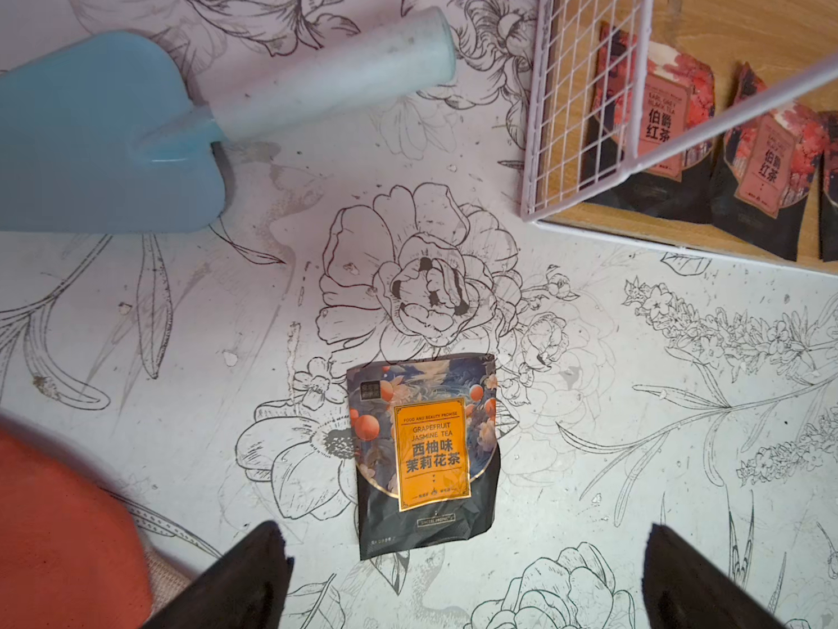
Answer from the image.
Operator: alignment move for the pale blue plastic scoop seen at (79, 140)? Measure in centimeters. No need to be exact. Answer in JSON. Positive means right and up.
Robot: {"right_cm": -15, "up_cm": 8}
